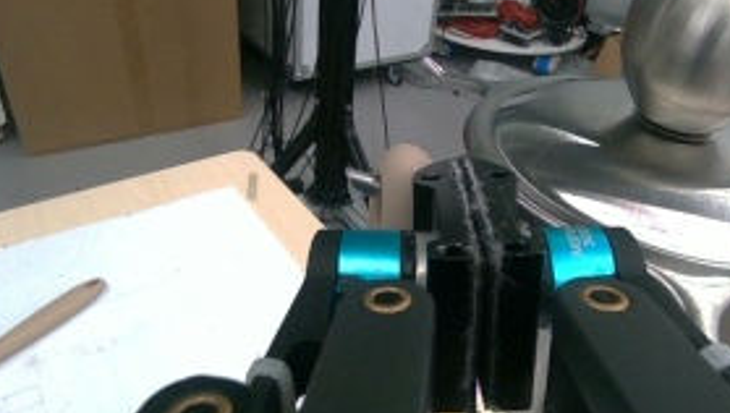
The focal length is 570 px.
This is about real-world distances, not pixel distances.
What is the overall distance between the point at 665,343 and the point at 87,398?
1.765 ft

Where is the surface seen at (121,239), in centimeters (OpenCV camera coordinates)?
(-27.7, 3.7, 67.0)

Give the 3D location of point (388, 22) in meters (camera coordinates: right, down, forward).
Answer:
(0.102, -0.775, 2.363)

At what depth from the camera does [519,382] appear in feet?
0.286

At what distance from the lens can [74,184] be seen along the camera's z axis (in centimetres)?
180.4

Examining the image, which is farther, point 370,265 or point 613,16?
point 613,16

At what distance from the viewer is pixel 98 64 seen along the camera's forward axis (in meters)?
1.831

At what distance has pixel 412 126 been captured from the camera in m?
2.243

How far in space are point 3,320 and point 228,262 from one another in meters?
0.215

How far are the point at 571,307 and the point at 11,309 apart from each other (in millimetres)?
634

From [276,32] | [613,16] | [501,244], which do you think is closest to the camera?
[501,244]

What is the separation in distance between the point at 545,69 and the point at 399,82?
0.761 m

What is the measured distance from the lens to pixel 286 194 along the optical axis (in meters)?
0.773

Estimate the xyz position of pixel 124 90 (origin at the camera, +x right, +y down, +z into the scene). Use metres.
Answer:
(-0.793, -0.387, 1.919)

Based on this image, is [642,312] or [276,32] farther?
[276,32]

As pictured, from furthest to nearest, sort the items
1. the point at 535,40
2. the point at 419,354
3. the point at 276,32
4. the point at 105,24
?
the point at 535,40 → the point at 105,24 → the point at 276,32 → the point at 419,354

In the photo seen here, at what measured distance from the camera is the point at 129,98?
6.362 feet

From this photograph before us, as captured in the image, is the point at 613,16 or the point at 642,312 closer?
the point at 642,312

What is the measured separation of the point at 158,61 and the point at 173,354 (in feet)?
5.207

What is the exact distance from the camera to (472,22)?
108.69 inches

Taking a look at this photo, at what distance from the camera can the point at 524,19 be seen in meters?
2.692

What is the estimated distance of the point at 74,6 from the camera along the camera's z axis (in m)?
1.713

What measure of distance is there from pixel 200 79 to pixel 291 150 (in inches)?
24.54
